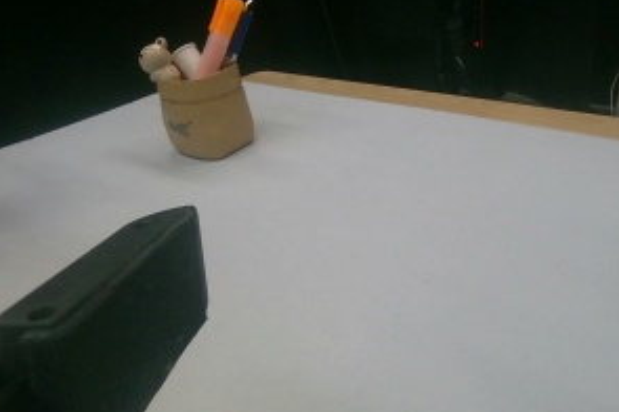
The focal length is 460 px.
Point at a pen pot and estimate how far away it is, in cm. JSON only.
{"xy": [206, 114], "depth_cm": 40.5}
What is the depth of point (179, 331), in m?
0.080
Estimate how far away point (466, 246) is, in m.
0.279
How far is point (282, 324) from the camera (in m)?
0.239
